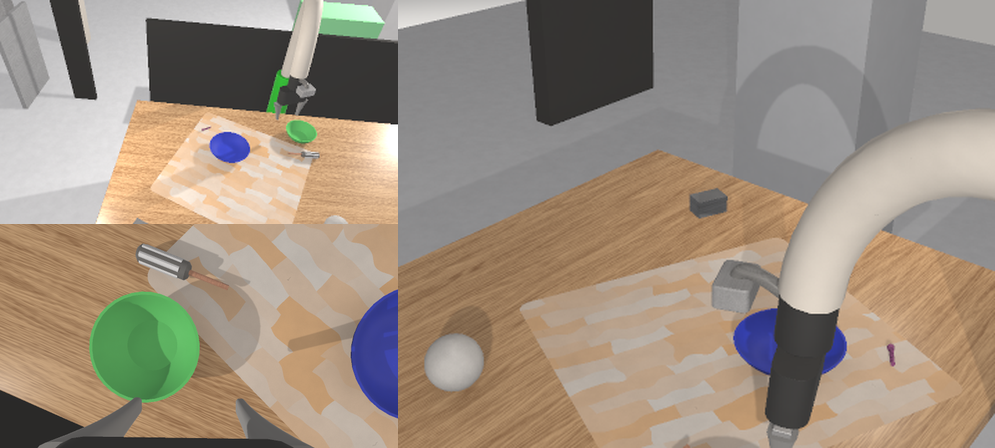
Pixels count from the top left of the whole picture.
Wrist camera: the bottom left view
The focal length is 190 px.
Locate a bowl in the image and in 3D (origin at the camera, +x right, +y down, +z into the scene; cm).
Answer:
[144, 346], at (-6.3, 1.3, 22.5)

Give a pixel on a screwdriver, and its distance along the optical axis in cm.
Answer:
[171, 264], 20.6 cm

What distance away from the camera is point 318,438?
22.6cm

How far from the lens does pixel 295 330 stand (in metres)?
0.226

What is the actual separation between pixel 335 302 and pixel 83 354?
11.87 inches

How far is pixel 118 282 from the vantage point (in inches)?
9.04

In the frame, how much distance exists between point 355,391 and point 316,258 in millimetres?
160

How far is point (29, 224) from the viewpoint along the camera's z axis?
0.231 metres

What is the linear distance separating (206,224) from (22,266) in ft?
0.737

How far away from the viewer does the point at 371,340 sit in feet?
0.721

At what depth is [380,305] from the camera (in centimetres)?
20.6

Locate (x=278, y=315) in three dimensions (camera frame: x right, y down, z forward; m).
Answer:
(0.092, -0.024, 0.226)

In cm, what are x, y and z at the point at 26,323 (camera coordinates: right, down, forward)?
(-20.7, -1.5, 23.2)

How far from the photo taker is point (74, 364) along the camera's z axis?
232 mm

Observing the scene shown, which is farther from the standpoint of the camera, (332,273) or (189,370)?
(332,273)

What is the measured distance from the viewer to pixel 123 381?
0.684ft

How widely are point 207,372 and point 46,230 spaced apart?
0.255 meters

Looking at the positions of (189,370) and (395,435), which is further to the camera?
(395,435)
